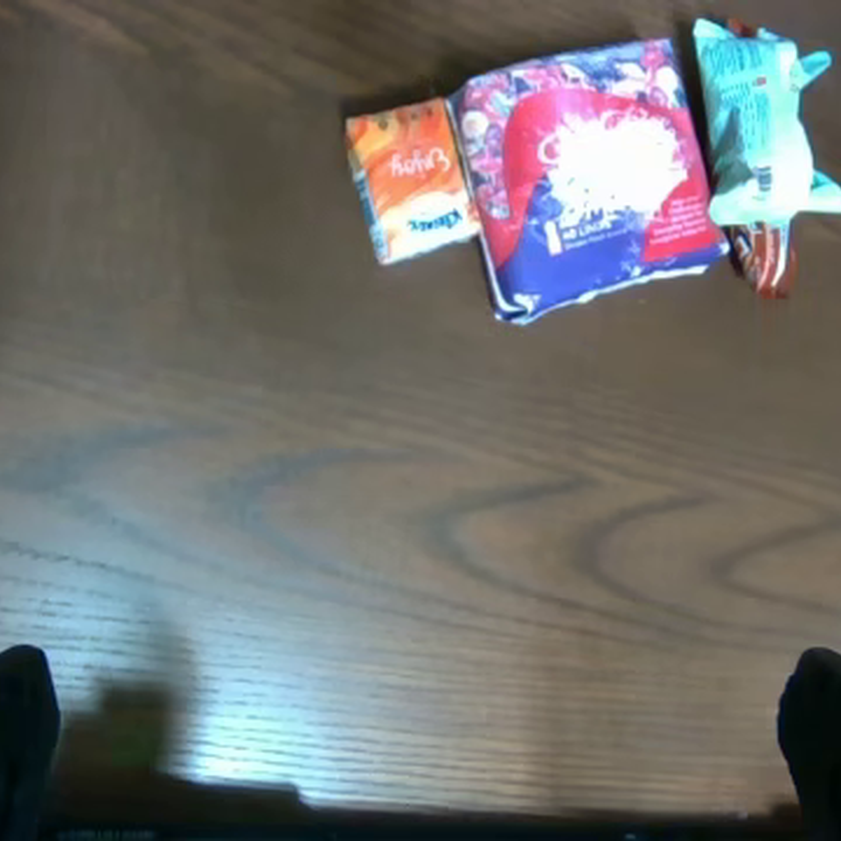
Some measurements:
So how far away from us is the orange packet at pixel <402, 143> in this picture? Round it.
approximately 39cm
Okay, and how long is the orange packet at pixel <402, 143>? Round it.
approximately 7cm
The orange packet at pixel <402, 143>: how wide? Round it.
approximately 5cm
